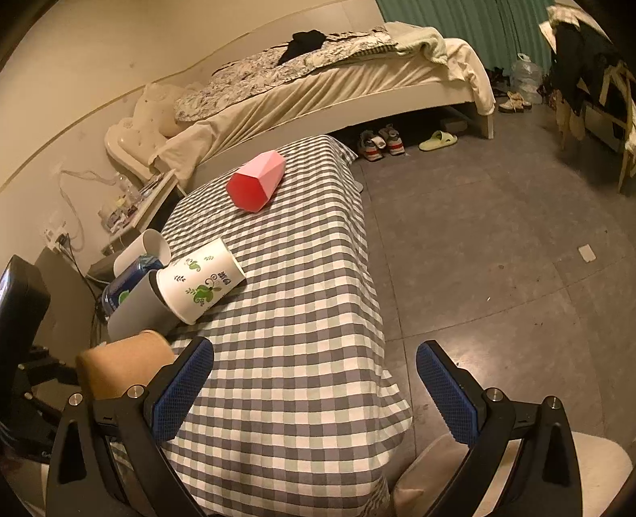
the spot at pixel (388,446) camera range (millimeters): 134
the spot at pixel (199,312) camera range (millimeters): 233
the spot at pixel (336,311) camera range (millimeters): 201
